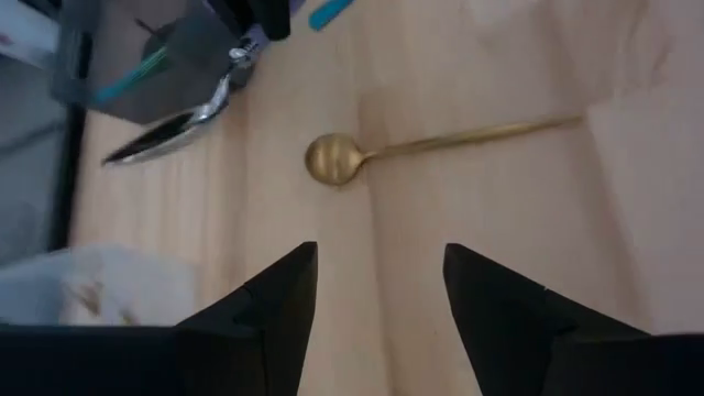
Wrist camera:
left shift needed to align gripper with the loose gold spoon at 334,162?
yep

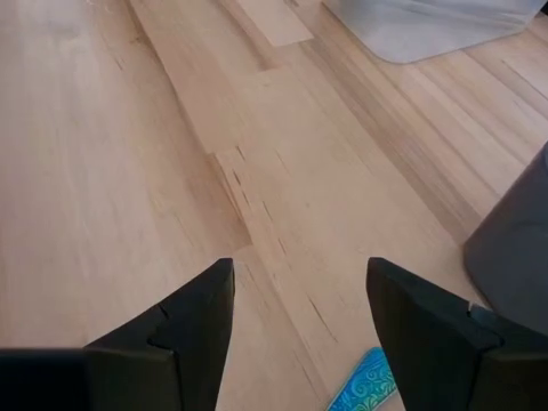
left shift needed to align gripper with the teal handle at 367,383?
nope

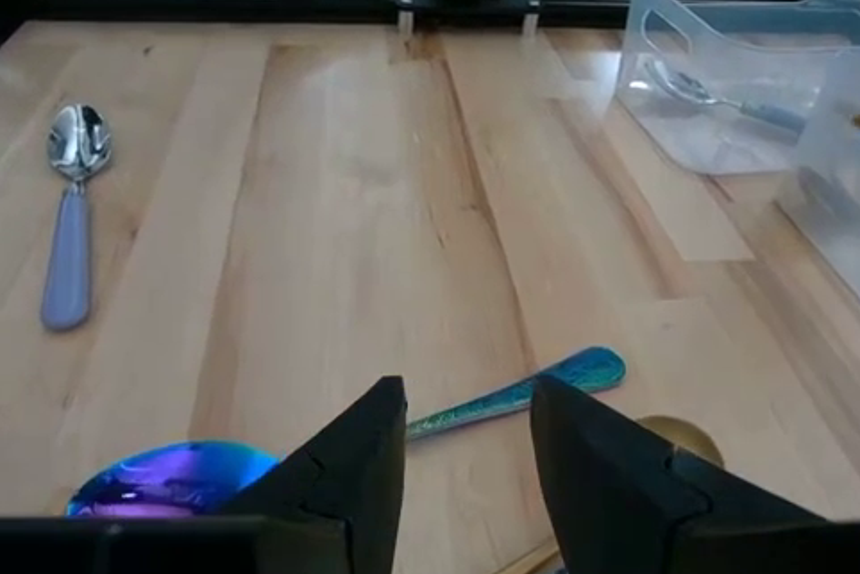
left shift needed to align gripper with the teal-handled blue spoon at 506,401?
nope

